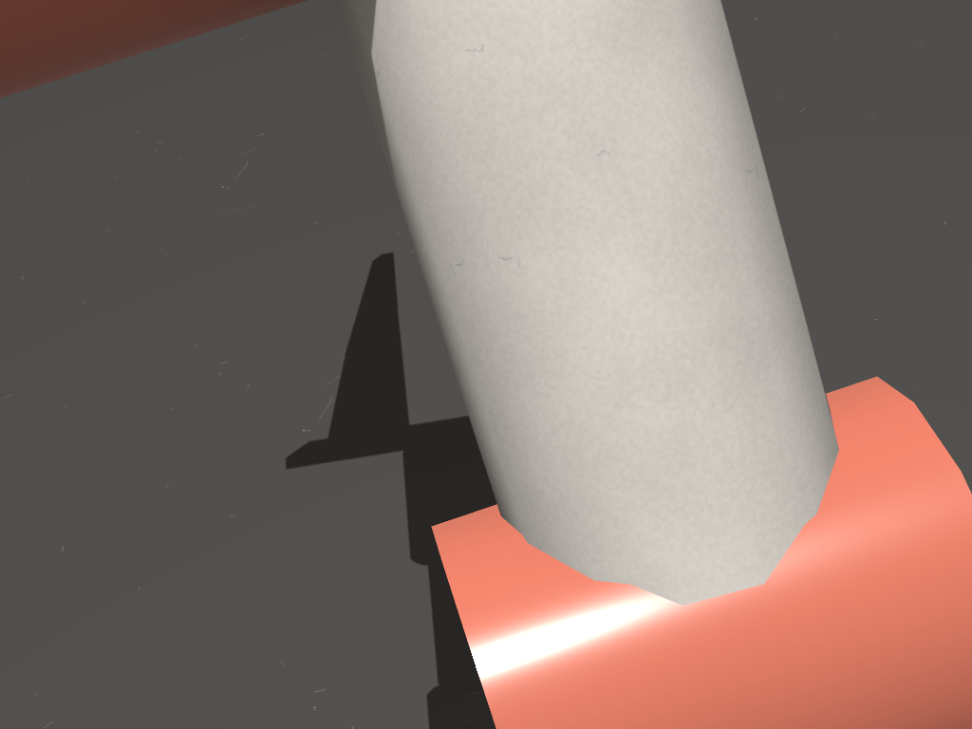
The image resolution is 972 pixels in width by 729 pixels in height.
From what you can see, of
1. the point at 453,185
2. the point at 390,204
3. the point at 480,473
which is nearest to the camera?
the point at 453,185

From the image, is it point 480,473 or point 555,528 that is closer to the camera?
point 555,528

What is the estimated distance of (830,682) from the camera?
0.767 ft

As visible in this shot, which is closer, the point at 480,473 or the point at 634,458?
the point at 634,458

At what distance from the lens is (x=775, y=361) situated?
0.771 feet

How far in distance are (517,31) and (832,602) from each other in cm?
9.0

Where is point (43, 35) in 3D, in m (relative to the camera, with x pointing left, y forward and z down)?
(0.058, 0.219, -0.043)

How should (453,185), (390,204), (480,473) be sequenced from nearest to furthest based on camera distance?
(453,185) < (480,473) < (390,204)

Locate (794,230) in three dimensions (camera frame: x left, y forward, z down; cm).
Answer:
(-12.0, 65.2, -5.2)

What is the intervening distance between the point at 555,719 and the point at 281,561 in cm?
35.7

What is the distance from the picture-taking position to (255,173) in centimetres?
76.0

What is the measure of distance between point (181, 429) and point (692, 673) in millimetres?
433

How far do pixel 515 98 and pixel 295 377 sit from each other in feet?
1.441

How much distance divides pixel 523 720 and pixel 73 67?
11.0cm

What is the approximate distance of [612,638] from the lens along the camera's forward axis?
23.6 cm

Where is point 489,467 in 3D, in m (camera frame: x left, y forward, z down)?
(-0.001, 0.254, 0.016)

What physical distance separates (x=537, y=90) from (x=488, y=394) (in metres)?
0.046

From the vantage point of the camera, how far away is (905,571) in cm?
23.6

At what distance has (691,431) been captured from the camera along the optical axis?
231 mm

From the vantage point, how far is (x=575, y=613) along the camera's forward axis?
23.7 cm

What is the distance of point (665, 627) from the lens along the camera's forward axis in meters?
0.236

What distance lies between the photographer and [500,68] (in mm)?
218
